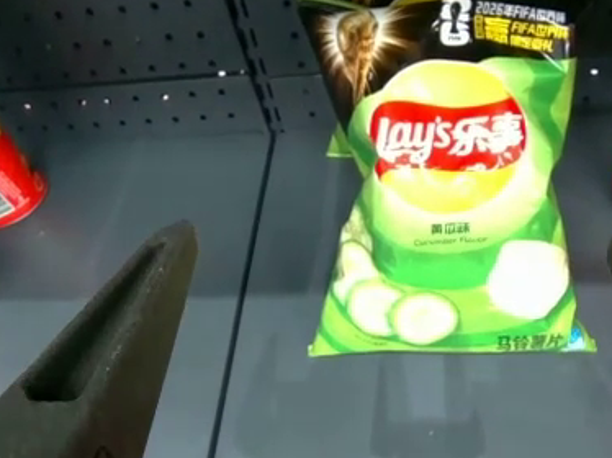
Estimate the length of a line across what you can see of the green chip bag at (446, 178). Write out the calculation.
True size ≈ 18.5 cm
Opposite edges: (440, 2), (453, 350)
Apparent size = √((453 - 440)² + (350 - 2)²) = 348 px
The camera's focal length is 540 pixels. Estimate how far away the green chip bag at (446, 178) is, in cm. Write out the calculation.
Distance = focal length × true size / apparent size = 540 × 18.5 / 348 = 28.7 cm
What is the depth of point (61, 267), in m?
0.405
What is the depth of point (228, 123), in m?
0.458
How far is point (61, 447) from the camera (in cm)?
6.7
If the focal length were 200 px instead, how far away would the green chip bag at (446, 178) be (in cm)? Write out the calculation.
Distance = focal length × true size / apparent size = 200 × 18.5 / 348 = 10.6 cm
